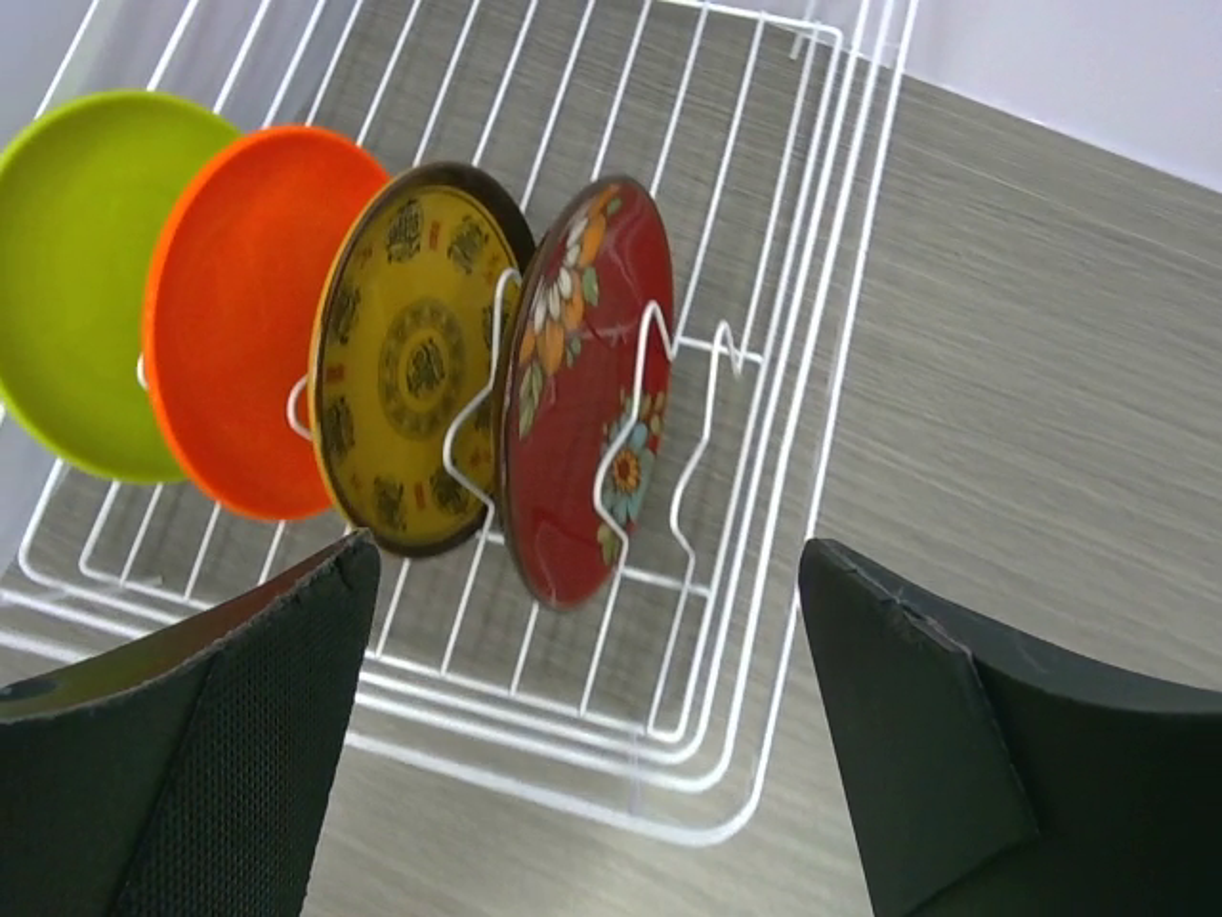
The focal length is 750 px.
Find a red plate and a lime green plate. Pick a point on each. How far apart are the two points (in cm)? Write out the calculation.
Red plate: at (600, 266), depth ≈ 26.3 cm
Lime green plate: at (96, 172), depth ≈ 25.9 cm
Gap across the image ≈ 17.9 cm
Depth gap = 26.3 − 25.9 = 0.4 cm
Distance = √(gap across the image² + depth gap²) = √(17.9² + 0.4²) = 17.9 cm
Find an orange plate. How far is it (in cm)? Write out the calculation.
Location: (252, 237)
Edge pixels: (217, 501), (287, 126)
Size in the image = √((287 − 217)² + (501 − 126)²) = 381 px
Real size ≈ 13.4 cm
Distance from the camera = focal length × real size ÷ size in the image = 750 × 13.4 ÷ 381 = 26.4 cm
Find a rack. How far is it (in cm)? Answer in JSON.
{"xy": [625, 711], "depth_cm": 33.2}
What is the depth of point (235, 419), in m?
0.264
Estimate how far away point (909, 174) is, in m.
0.391
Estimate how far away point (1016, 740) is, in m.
0.074
